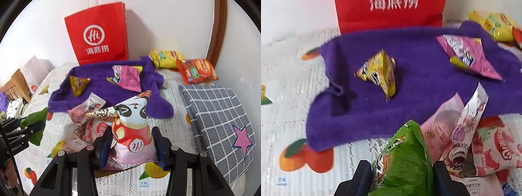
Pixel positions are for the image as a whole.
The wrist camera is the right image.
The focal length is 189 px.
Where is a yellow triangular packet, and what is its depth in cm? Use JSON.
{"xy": [378, 73], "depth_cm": 25.2}
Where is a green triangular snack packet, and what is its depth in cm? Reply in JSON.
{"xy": [404, 190], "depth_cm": 8.4}
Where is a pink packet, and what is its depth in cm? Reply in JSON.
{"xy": [469, 51], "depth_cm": 29.0}
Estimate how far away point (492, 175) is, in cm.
20.1
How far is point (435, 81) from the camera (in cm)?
30.7
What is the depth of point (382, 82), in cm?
25.8
